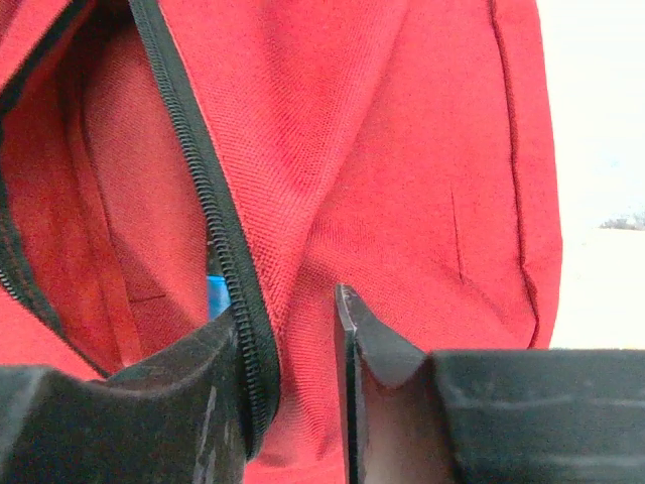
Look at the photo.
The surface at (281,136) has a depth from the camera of 13 centimetres.
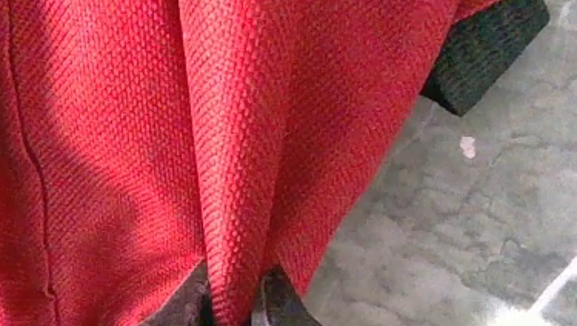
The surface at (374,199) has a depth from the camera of 17 centimetres.
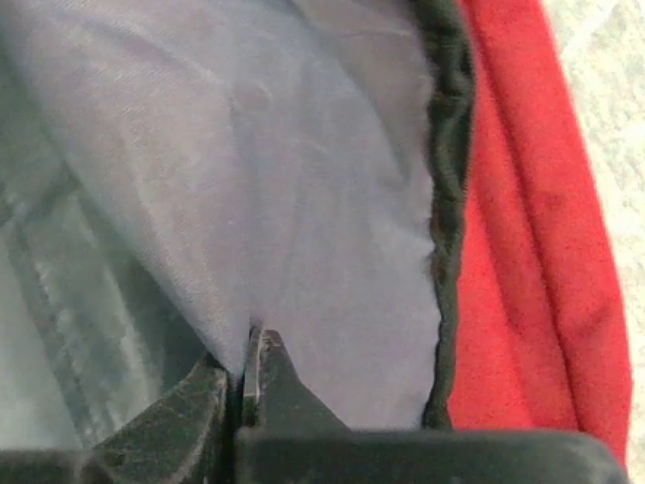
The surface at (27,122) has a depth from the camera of 20 centimetres.
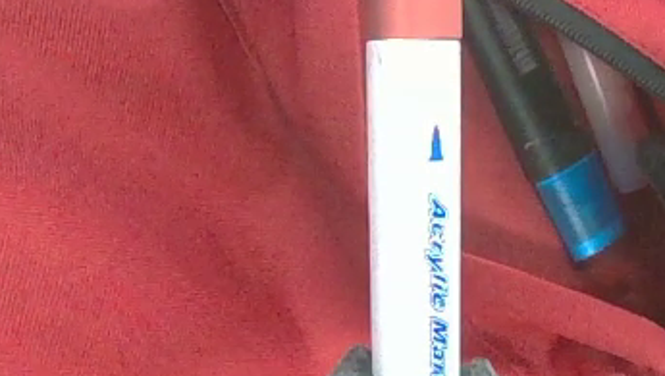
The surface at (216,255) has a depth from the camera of 26 centimetres.
